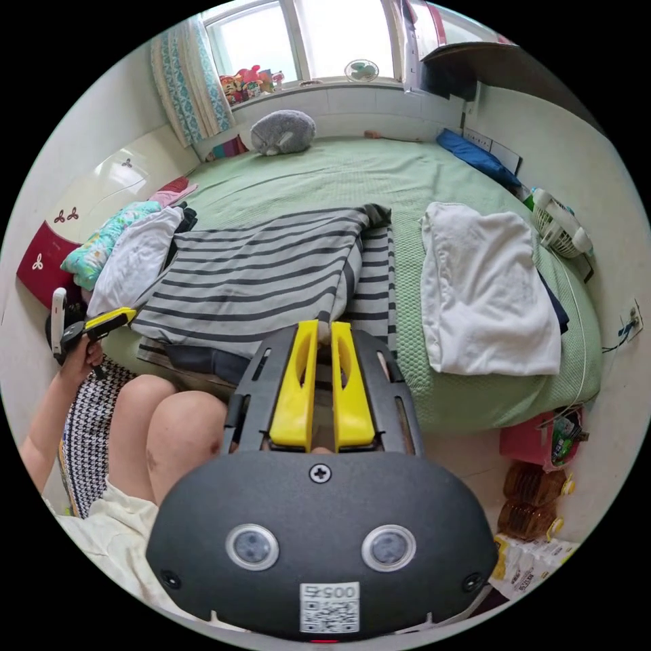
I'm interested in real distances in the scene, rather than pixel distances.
Q: Measure the straight-line distance from point (357, 238) to point (282, 242). A rough figure will do.
A: about 139 mm
Q: Now find how far point (468, 403) is from point (416, 369). A rough figure will do.
A: about 103 mm
Q: Is point (468, 403) set back farther from the camera than point (282, 242)?
A: no
Q: Distance from point (450, 388) to point (432, 334)? A rough figure will do.
A: about 80 mm
